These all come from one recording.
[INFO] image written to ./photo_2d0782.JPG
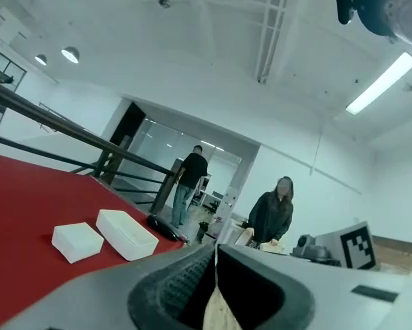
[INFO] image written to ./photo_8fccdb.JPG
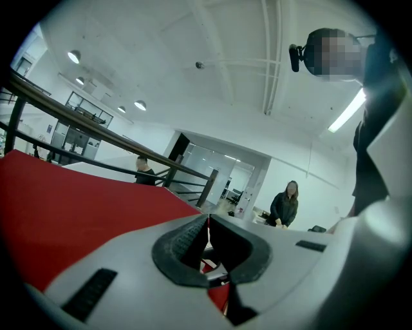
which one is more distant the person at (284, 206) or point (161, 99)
Point (161, 99).

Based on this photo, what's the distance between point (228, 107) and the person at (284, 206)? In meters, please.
3.20 metres.

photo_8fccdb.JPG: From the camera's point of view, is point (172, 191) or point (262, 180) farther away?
Point (262, 180).

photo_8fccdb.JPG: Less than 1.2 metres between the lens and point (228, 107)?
No.

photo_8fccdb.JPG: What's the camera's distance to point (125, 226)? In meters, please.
0.26 metres.

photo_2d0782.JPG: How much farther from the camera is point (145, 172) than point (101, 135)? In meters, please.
1.18 metres.

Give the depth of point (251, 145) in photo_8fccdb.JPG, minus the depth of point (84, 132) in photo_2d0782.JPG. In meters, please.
1.59 metres.

